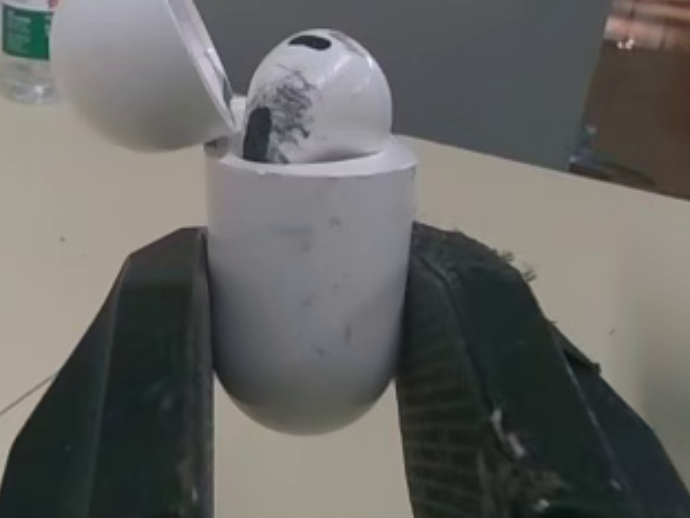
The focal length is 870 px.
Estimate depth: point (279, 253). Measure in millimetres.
~80 millimeters
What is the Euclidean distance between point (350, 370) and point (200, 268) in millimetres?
~17 millimeters
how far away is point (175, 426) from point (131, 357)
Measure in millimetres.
~8 millimeters
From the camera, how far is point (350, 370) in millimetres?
~85 millimeters
